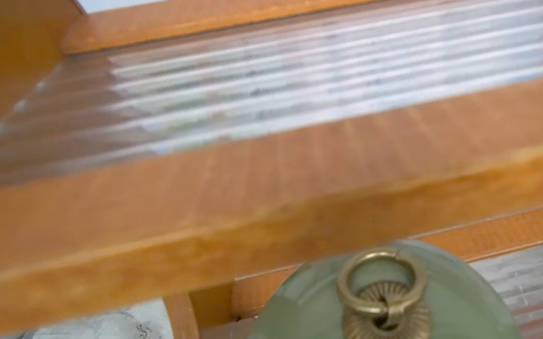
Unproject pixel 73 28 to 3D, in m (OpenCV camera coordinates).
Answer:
(-0.056, -0.039, 0.128)

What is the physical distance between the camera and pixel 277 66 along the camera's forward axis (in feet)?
0.299

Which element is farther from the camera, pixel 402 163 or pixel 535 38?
pixel 535 38

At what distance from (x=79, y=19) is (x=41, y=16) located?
0.016m

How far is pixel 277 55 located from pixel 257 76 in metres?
0.011

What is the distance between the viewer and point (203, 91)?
0.293 feet

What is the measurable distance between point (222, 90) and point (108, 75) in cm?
3.8

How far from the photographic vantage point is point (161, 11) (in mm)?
126

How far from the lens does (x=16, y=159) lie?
0.277 feet

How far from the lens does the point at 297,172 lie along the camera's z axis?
4.8 centimetres

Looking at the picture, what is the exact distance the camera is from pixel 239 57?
3.94 inches

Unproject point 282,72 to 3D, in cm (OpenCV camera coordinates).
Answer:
(0.4, -2.1, 8.8)

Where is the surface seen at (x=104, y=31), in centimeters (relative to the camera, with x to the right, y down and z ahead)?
(-4.7, -3.8, 12.5)

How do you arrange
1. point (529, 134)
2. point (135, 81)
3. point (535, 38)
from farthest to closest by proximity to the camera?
point (135, 81), point (535, 38), point (529, 134)

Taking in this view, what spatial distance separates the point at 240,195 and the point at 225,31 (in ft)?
0.267

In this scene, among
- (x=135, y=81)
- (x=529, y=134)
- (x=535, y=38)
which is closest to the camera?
(x=529, y=134)

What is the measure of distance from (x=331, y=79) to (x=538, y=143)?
0.047 meters

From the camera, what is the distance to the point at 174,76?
0.099m

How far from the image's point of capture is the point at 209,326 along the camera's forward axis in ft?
0.546

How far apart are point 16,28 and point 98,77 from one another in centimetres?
1.9

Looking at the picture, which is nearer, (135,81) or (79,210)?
(79,210)

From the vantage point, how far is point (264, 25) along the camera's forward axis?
4.50 inches
